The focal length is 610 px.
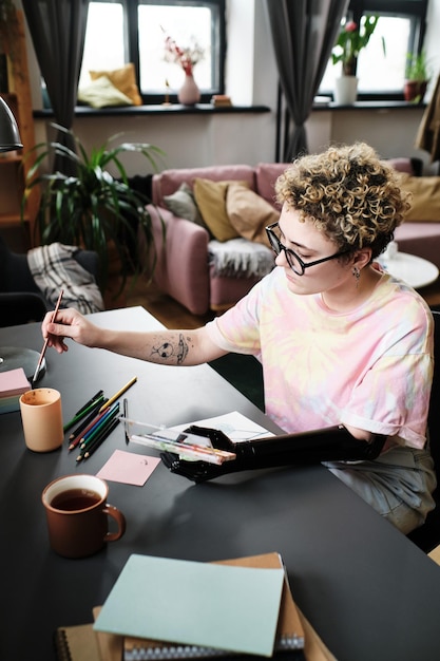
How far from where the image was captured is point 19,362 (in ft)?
4.49

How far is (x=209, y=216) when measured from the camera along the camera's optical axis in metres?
3.73

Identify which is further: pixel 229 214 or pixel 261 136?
pixel 261 136

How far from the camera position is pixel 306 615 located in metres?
0.75

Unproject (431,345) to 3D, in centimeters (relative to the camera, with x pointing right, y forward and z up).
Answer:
(39, 115, -3)

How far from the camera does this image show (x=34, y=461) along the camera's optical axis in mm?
1046

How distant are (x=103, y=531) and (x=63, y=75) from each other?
3.33 meters

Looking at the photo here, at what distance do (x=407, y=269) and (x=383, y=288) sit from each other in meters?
2.25

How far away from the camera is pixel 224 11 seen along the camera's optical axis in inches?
177

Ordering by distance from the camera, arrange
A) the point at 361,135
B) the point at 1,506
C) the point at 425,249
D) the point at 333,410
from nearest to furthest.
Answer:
the point at 1,506, the point at 333,410, the point at 425,249, the point at 361,135

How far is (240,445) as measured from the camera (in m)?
1.01

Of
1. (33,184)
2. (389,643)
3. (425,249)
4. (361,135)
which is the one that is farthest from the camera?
(361,135)

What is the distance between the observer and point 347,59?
4773 millimetres

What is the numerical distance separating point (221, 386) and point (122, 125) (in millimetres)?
3377

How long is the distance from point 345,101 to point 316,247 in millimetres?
4215

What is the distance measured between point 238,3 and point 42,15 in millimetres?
1577

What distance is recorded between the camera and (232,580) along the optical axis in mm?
709

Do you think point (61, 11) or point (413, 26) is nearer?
point (61, 11)

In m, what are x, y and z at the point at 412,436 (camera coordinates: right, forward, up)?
(0.35, 1.13, -0.19)

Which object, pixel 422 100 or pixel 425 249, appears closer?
pixel 425 249

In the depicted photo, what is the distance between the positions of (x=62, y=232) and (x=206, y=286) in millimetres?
845

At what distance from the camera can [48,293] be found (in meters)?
2.58

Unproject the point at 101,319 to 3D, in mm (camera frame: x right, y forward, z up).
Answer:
(-324, 1681, 30)
